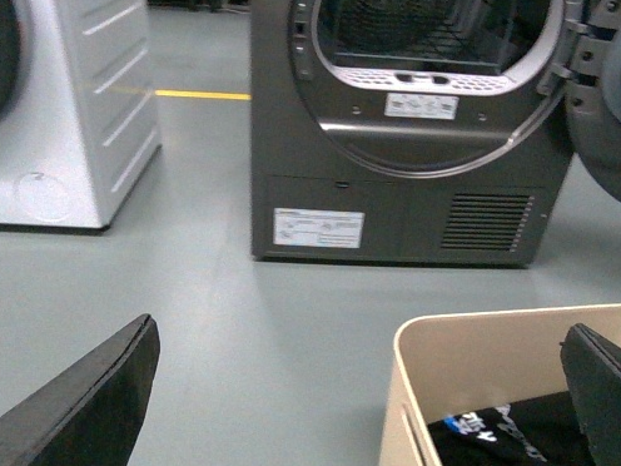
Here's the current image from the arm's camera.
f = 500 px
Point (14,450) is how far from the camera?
I'd estimate 6.3 centimeters.
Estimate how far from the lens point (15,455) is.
I'd say 6.2 centimeters.
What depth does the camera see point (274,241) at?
103.9 centimeters.
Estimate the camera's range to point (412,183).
Estimated at 97.0 centimeters.
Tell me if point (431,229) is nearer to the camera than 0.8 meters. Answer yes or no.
No
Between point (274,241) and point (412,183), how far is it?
Straight line: 30.2 centimeters.
